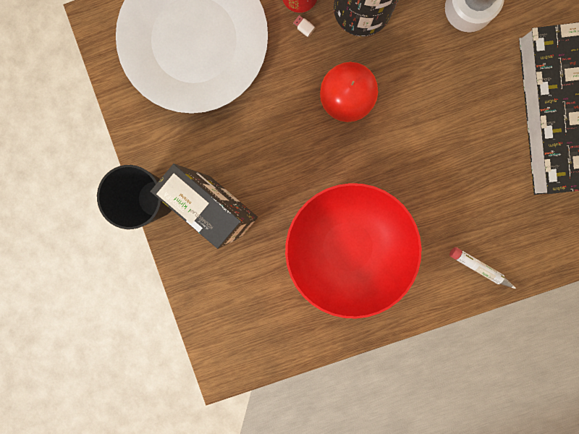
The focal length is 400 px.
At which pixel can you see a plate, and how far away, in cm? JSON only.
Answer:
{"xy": [191, 50], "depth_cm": 58.4}

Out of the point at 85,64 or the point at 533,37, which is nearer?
the point at 533,37

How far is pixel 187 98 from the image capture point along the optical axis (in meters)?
0.578

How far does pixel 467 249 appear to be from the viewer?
1.918 feet

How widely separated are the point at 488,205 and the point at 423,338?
1.331 feet

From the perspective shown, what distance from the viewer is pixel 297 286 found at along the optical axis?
53.0cm

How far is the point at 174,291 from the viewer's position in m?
0.598

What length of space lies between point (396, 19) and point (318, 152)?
0.226 metres

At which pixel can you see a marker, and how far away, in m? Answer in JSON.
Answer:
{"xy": [480, 267], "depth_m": 0.569}

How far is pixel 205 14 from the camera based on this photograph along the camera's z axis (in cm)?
58.2

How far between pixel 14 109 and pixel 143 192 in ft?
4.182

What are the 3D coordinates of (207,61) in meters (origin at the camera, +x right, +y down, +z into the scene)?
(-0.121, -0.230, 0.584)

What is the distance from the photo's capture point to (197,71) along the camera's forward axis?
0.585 m

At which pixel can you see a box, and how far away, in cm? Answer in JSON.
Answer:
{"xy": [204, 205], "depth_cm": 42.0}

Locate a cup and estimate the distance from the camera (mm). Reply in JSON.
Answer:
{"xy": [129, 197], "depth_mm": 568}

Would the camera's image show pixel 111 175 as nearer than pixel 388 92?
Yes

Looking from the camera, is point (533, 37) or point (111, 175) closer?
point (111, 175)

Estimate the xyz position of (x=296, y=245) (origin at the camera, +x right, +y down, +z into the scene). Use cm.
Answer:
(1.0, 4.0, 56.0)

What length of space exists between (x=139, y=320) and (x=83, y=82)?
0.920 metres

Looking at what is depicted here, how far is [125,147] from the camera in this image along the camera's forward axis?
0.594 m

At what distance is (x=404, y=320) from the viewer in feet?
1.935
